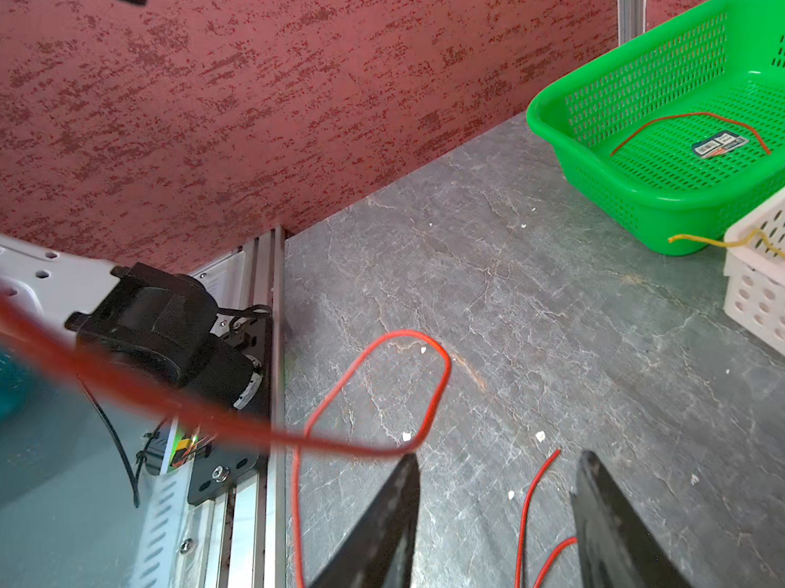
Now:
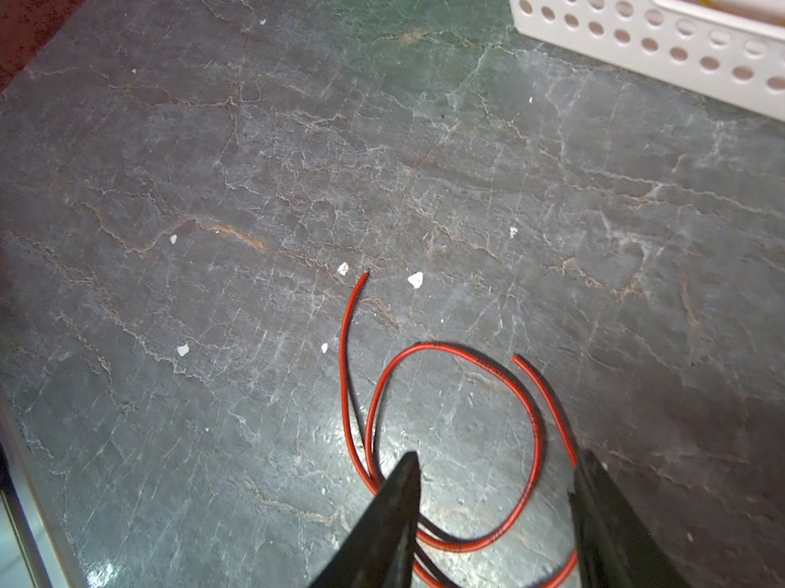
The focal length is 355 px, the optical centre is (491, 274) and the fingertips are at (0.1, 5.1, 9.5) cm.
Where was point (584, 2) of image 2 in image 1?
out of view
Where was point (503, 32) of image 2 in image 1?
[710, 306]
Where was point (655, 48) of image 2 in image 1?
out of view
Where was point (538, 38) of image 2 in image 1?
[742, 326]
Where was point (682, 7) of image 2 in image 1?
out of view
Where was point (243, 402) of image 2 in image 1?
[437, 505]
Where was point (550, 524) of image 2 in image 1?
out of view
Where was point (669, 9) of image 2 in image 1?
out of view
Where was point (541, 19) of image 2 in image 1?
[751, 319]
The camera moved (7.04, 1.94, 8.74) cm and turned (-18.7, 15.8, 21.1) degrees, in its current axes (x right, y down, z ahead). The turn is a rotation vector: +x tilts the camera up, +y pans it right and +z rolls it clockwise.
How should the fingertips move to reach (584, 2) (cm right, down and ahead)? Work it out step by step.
Match in image 1: out of view, so can't triangulate
Depth ≈ 17.7 cm
Right of the camera ≈ 4.7 cm
Down from the camera ≈ -12.7 cm
Offset = (right, down, depth) - fingertips = (4.7, -12.7, 17.7) - (0.1, 5.1, 9.5) = (4.6, -17.8, 8.2) cm
Between the fingers? no
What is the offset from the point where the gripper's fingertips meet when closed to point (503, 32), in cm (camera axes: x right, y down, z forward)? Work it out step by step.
Match in image 1: (710, 306)
Lens distortion: small, but non-square pixels can throw off triangulation
Depth ≈ 23.3 cm
Right of the camera ≈ 0.8 cm
Down from the camera ≈ -14.8 cm
Offset = (right, down, depth) - fingertips = (0.8, -14.8, 23.3) - (0.1, 5.1, 9.5) = (0.7, -19.9, 13.8) cm
Between the fingers? no
